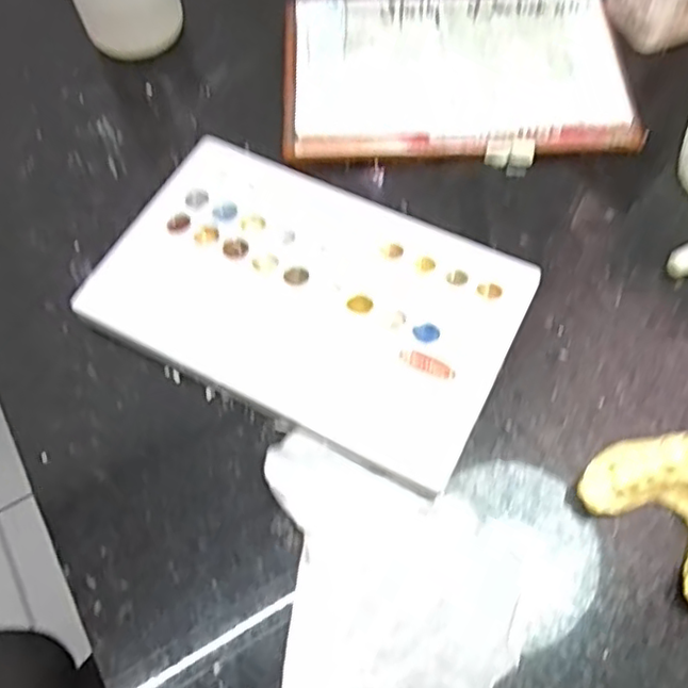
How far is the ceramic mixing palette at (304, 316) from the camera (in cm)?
26.1
